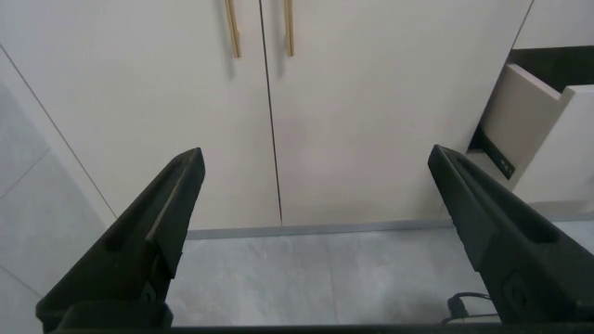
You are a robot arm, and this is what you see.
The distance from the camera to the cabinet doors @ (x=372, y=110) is 0.54m.
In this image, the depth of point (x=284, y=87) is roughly 0.50m.
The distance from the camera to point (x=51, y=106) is 0.49m.
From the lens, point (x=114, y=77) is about 0.47m away.
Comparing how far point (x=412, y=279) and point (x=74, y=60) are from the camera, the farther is point (x=412, y=279).
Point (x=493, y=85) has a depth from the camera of 0.52m.
